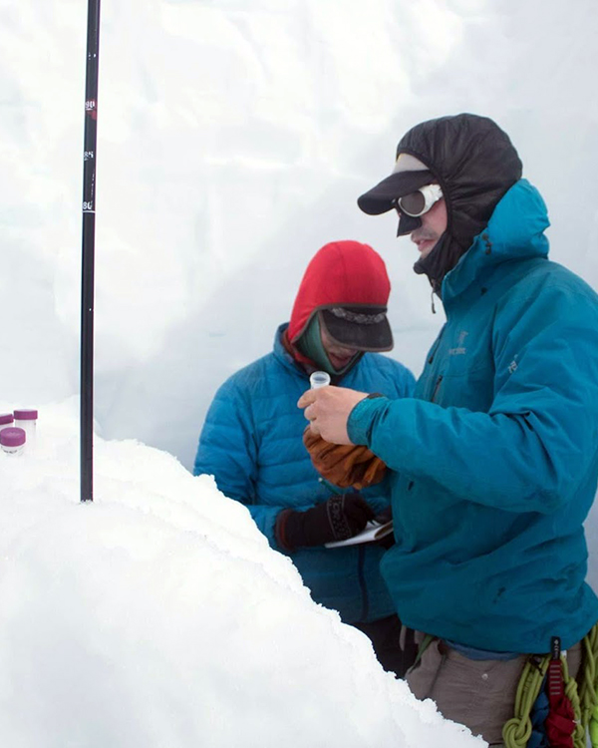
Q: Could you tell me the width of the red fleece hat at [345, 290]?
A: about 0.2 m
Q: How much distance separates the camera from the red fleece hat at [345, 290]?
A: about 2.7 m
Q: Estimate the real-world distance between the red fleece hat at [345, 290] and the black glove at [323, 522].
A: about 0.6 m
Q: The black glove at [323, 522] or the jacket cuff at [364, 419], farther from camera?
A: the black glove
